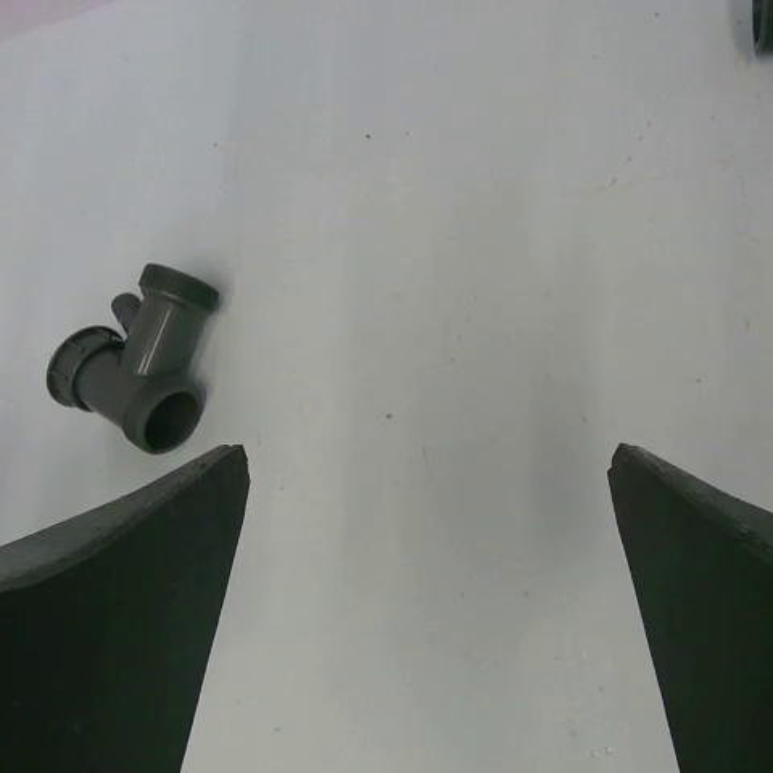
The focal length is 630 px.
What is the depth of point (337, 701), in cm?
39.7
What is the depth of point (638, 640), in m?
0.35
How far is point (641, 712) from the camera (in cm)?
33.8
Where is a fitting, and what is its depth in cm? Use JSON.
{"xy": [132, 379], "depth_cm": 44.6}
